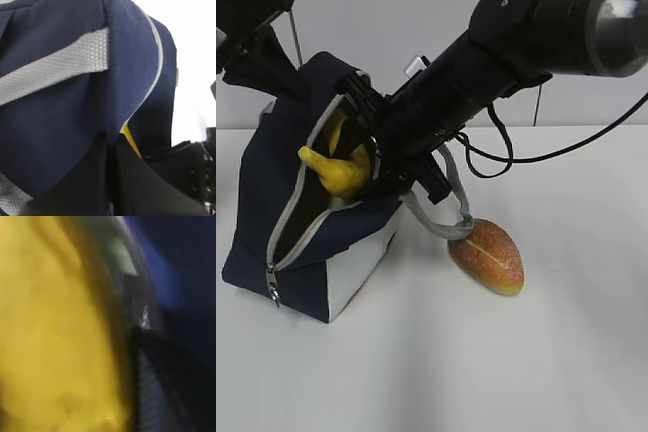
Q1. How far is the spot at pixel column 134, row 431 from where the picture was taken? I need it in cm. No need to be exact. Return JSON.
A1. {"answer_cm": 11}

Q2. Compute the depth of the spot at pixel column 196, row 391 in camera coordinates. I need it in cm. No need to be exact. Return JSON.
A2. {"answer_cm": 9}

Q3. Which is farther away in this picture, the spot at pixel column 138, row 330 or the spot at pixel column 105, row 399? Return JSON.
A3. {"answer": "spot at pixel column 138, row 330"}

Q4. How distant is the spot at pixel column 18, row 420 from the spot at pixel column 134, row 431? I need it in cm. No need to be exact. Return JSON.
A4. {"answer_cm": 3}

